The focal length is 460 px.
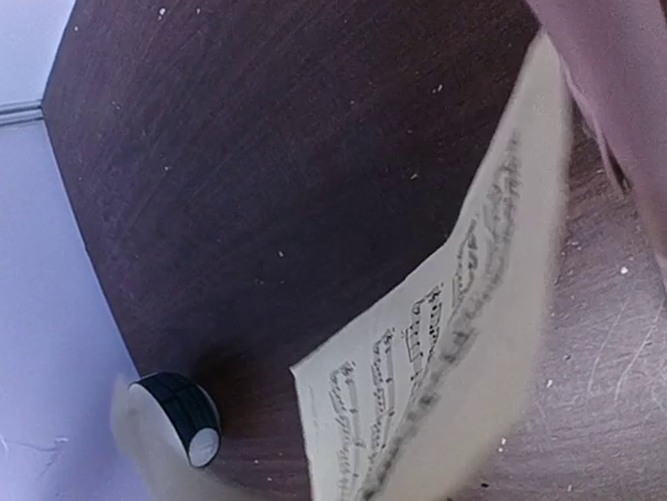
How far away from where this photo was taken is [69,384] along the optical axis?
1.769 feet

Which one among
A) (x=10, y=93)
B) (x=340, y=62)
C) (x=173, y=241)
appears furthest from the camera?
(x=10, y=93)

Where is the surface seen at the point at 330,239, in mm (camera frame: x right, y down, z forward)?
(-2, -7, 287)

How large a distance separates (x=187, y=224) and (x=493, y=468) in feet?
1.02

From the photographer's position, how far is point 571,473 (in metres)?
0.21

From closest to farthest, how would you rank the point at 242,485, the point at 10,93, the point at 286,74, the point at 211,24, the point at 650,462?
the point at 650,462 → the point at 286,74 → the point at 211,24 → the point at 242,485 → the point at 10,93

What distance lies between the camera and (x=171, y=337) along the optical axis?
464mm

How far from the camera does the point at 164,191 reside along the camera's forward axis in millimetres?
399

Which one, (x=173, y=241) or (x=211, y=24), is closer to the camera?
(x=211, y=24)

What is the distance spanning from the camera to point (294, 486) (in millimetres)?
387

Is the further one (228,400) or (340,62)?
(228,400)

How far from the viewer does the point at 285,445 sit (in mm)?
377

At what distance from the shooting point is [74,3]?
47.0cm

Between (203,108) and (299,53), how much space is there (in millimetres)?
108

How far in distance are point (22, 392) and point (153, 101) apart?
429mm

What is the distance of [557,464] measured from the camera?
21.9 cm

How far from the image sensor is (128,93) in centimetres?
40.4

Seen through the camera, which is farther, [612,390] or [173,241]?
[173,241]

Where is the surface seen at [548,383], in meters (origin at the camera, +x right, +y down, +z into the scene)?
(0.114, 0.068, 0.215)

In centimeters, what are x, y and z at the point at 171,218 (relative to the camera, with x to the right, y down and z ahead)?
(-15.0, -3.1, 40.3)

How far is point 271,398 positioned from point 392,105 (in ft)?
0.85

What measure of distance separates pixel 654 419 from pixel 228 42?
353 mm

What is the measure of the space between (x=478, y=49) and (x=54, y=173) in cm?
66.9
